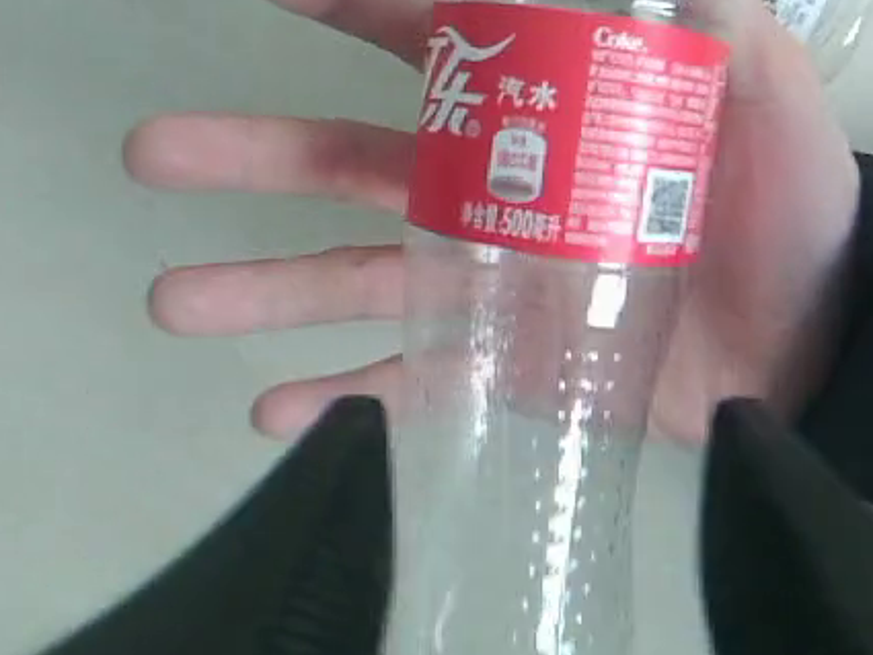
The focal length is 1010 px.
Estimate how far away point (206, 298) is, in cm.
20.0
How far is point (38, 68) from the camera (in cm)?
32.7
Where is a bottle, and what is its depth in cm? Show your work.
Pixel: (578, 46)
Endpoints: (409, 208), (694, 256)
Apparent size = √((694 - 409)² + (256 - 208)²) = 289 px
Real size ≈ 5.6 cm
Depth = focal length × real size / apparent size = 1010 × 5.6 / 289 = 19.6 cm
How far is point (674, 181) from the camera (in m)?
0.186
